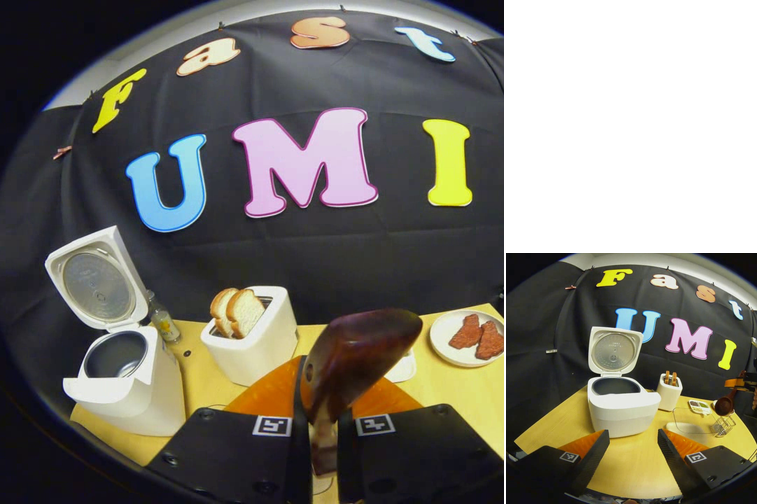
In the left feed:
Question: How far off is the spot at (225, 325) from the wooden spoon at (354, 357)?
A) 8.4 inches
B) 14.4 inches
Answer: B)

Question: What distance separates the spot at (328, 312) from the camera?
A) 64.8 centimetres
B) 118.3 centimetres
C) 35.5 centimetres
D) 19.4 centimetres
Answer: A)

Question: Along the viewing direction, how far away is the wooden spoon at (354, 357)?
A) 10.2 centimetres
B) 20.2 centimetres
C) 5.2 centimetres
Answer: C)

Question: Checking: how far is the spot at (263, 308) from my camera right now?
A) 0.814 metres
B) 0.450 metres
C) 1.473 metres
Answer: B)

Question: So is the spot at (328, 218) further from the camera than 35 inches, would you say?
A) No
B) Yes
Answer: A)

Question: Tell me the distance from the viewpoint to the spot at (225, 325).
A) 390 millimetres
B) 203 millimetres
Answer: A)

